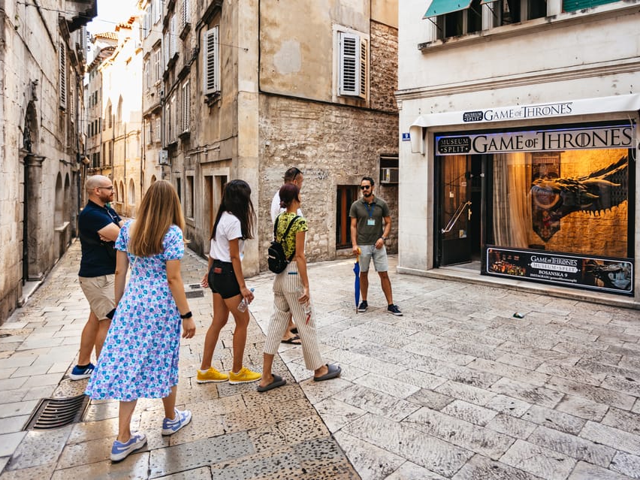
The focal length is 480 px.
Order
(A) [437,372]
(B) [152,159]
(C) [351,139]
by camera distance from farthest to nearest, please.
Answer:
(B) [152,159], (C) [351,139], (A) [437,372]

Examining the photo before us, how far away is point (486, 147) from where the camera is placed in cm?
957

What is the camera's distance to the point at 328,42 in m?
12.8

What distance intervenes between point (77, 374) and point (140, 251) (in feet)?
7.82

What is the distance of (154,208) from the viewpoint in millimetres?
3416

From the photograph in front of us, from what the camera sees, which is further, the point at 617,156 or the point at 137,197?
the point at 137,197

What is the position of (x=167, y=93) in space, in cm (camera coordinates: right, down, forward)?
(-683, -654, 2121)

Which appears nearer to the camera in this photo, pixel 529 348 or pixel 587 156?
pixel 529 348

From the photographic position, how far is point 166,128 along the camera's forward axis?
69.2 ft

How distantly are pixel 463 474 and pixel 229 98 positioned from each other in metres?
10.6

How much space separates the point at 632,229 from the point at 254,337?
6366mm

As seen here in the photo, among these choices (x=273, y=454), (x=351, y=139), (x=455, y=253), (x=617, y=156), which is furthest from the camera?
(x=351, y=139)

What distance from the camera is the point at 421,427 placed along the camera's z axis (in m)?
3.80

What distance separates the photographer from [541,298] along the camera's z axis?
8.38 metres

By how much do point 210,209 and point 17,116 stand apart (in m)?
7.26

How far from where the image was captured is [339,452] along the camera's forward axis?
136 inches

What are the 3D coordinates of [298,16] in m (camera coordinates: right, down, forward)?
(-0.55, -5.68, 12.12)

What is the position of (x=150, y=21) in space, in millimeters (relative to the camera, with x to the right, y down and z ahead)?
(-8761, -11301, 24540)

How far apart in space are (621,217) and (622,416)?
516 centimetres

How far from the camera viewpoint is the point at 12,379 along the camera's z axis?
15.9ft

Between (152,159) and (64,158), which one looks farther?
(152,159)

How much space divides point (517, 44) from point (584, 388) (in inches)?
263

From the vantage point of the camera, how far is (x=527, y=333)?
6.34 meters
